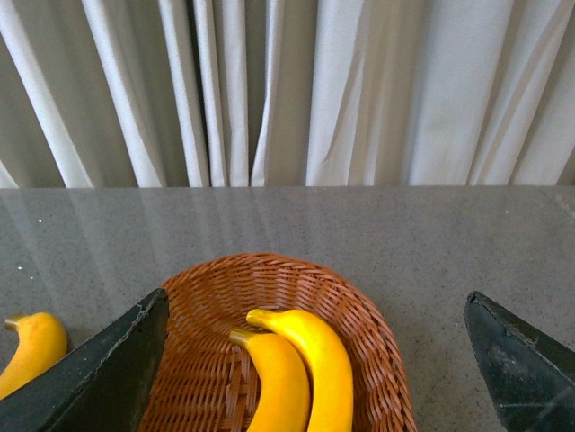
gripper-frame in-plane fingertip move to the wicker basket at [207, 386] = Left by 8.0 cm; down by 21.7 cm
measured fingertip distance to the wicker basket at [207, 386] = 26.2 cm
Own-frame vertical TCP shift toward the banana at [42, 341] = Down
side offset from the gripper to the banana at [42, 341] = Left by 23.9 cm
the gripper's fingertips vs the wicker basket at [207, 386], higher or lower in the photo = Higher
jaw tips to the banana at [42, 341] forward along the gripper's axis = 15.4 cm
